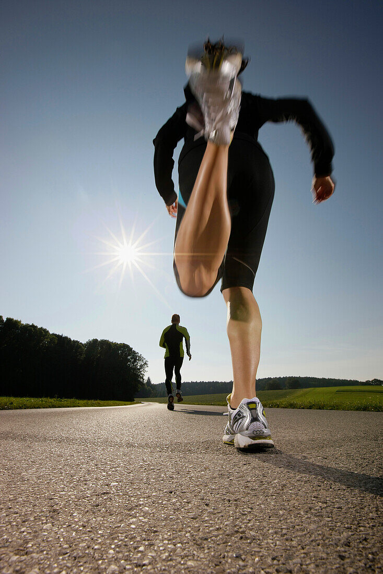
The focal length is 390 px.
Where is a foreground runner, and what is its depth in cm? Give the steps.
Pixel: (228, 206)
Opposite edges: (222, 43), (240, 447)
Apparent size = √((240 - 222)² + (447 - 43)²) = 404 px
Real size ≈ 153.6 cm
Depth = focal length · real size / apparent size = 390 · 153.6 / 404 = 148.3 cm
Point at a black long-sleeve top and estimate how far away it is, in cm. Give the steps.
Pixel: (243, 129)
Opposite edges: (154, 148), (322, 122)
Apparent size = √((322 - 154)² + (148 - 122)²) = 170 px
Real size ≈ 73.8 cm
Depth = focal length · real size / apparent size = 390 · 73.8 / 170 = 169.3 cm
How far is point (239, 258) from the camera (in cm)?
164.4
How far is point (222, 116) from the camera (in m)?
1.168
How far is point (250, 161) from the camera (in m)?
1.556
